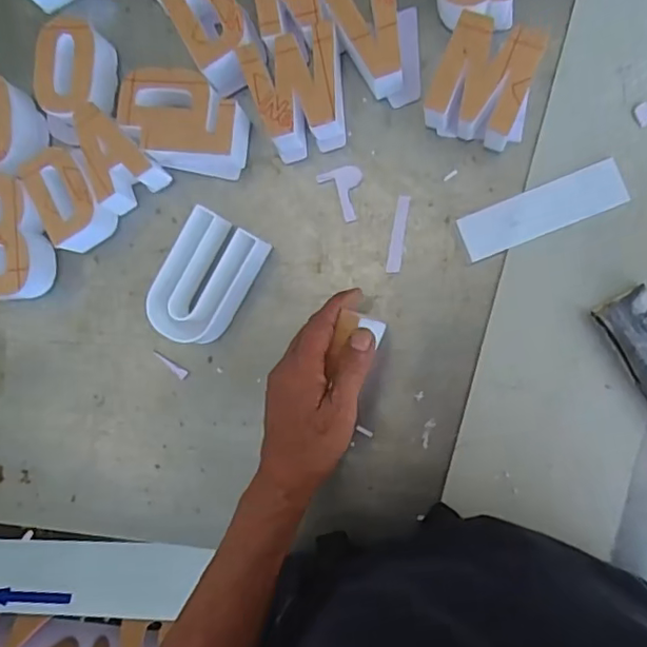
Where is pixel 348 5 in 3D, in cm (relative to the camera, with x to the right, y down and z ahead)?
(2.0, -25.8, 49.9)

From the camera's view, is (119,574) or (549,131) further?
(119,574)

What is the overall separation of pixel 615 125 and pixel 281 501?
1.300 ft

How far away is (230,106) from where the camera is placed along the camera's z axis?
518 millimetres

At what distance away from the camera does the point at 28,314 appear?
23.19 inches

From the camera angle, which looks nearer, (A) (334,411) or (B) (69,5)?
(A) (334,411)

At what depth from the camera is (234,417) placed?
1.815ft

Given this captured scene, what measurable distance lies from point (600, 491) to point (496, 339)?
14.6cm

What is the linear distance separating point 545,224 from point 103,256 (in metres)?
0.397

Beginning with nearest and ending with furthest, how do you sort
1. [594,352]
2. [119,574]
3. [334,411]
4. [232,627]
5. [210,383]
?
1. [232,627]
2. [334,411]
3. [594,352]
4. [210,383]
5. [119,574]

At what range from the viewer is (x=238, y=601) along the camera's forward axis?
0.380 metres

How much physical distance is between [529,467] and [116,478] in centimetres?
36.8

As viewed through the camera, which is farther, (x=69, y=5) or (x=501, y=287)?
(x=69, y=5)

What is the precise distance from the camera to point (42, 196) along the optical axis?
542 mm

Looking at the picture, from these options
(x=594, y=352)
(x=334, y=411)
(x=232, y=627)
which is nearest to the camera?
(x=232, y=627)

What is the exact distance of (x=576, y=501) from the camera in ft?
1.629

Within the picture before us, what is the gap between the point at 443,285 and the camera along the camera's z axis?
1.715 ft

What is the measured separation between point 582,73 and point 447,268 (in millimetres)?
193

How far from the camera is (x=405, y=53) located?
52.5cm

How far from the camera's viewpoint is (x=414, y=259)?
20.79 inches

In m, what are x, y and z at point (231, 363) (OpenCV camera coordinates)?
(-0.083, 0.036, 0.555)

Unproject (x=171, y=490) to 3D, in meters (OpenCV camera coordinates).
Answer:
(-0.139, 0.153, 0.561)

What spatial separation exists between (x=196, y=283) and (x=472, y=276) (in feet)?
0.771
